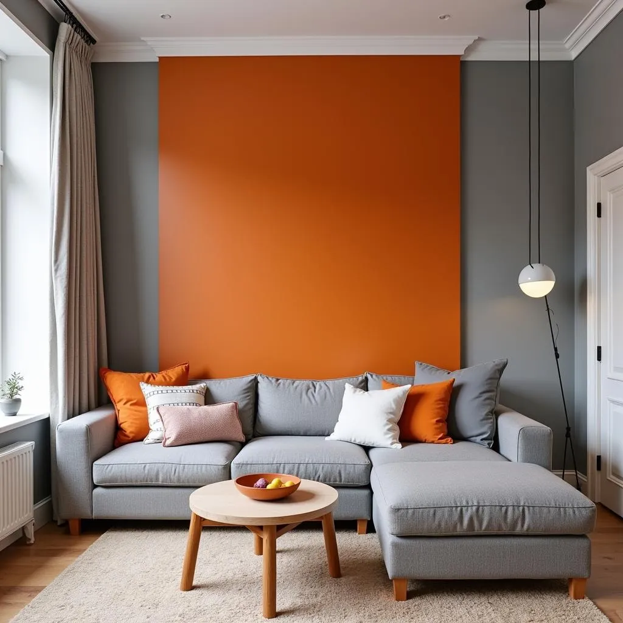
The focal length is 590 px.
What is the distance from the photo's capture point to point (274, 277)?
13.5 feet

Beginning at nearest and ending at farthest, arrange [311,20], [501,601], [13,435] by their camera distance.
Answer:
[501,601]
[13,435]
[311,20]

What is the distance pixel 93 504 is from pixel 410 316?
2322 millimetres

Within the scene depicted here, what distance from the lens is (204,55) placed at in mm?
4129

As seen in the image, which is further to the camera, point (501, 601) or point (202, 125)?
point (202, 125)

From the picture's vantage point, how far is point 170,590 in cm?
254

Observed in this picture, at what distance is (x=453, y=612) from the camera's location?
2.38 meters

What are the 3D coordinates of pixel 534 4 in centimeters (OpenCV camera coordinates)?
(135, -186, 355)

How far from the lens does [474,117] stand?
13.6 ft

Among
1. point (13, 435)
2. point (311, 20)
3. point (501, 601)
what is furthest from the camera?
point (311, 20)

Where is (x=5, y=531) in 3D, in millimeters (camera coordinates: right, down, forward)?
(-1517, 1091, 2908)

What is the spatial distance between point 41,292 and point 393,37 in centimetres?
288

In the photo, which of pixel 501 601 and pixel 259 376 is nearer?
pixel 501 601

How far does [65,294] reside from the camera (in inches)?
139

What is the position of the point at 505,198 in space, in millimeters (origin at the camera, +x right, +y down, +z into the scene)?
(1365, -795, 4129)

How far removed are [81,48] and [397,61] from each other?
214 cm

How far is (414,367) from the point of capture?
4.10 metres

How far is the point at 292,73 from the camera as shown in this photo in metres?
4.12

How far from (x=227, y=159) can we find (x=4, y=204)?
146 cm

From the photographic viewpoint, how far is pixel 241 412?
12.4ft

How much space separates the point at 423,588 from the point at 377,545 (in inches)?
19.5

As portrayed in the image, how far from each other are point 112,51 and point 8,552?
3.28 m
